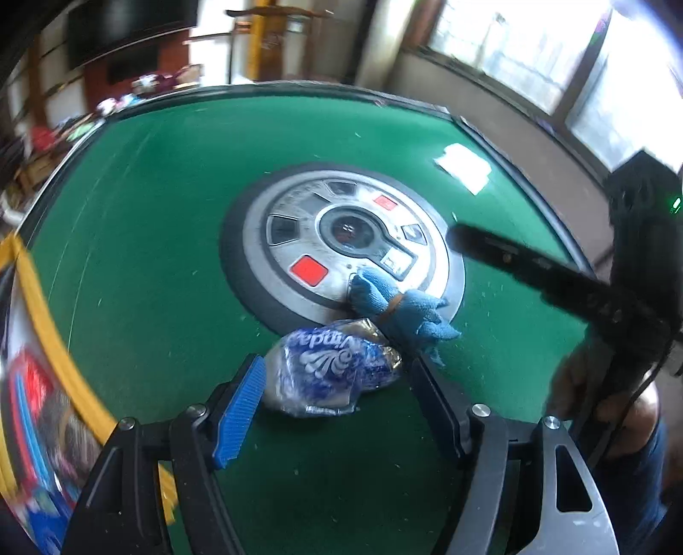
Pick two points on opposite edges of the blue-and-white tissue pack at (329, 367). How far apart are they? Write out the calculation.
Real span ≈ 4.8 cm
Edges: (326, 325), (334, 416)
Span in the image = √((334 - 326)² + (416 - 325)²) = 91 px
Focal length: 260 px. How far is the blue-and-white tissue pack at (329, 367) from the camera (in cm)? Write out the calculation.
Depth = focal length × real span / span in the image = 260 × 4.8 / 91 = 13.7 cm
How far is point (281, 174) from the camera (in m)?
0.253
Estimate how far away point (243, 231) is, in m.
0.204
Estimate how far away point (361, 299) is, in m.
0.175
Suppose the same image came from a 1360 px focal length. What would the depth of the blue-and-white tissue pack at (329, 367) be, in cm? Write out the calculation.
Depth = focal length × real span / span in the image = 1360 × 4.8 / 91 = 71.7 cm
